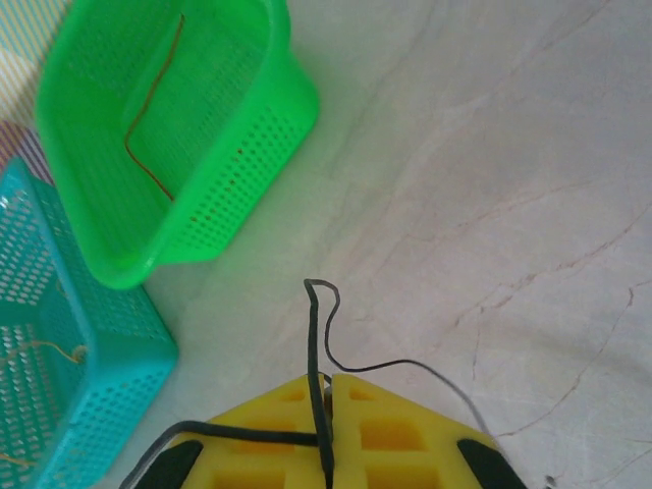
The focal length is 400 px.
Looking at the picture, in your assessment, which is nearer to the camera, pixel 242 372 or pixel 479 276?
pixel 479 276

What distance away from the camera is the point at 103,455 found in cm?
38.6

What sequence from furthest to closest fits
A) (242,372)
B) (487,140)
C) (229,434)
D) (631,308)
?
(242,372), (487,140), (631,308), (229,434)

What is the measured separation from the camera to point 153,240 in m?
0.290

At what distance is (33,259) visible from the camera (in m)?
0.542

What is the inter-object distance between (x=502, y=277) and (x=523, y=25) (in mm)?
167

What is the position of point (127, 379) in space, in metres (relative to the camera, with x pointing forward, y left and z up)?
(0.335, 0.163, -0.113)

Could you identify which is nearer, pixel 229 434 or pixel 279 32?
pixel 229 434

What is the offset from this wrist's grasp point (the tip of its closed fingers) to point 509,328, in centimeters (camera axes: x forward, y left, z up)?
(14.3, -11.0, -1.4)

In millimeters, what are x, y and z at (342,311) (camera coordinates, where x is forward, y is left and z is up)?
(302, -16, -49)

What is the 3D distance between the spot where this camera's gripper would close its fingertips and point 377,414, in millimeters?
23

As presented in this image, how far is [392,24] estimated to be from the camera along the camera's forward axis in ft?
1.051

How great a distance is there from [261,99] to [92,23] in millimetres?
358

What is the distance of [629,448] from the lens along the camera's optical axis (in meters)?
0.197

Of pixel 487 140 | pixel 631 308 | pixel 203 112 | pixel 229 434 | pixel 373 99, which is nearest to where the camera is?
pixel 229 434

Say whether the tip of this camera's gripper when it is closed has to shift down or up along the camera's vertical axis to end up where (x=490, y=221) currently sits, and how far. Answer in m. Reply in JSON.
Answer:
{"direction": "up", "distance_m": 0.050}

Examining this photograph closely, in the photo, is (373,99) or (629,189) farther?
(373,99)

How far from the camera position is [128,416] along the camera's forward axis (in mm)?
381

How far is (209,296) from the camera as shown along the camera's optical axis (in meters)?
0.388

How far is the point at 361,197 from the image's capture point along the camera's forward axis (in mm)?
310

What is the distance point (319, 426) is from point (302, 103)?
28.3cm

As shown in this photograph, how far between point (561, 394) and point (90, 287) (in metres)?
0.368

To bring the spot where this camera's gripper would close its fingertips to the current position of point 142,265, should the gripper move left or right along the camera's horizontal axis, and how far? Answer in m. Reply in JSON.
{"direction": "left", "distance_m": 0.134}

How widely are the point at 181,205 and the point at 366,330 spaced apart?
157 millimetres

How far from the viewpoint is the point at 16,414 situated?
0.460 m

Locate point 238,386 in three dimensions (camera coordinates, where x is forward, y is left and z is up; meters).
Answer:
(0.348, 0.072, -0.123)

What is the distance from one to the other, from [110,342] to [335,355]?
0.179 metres
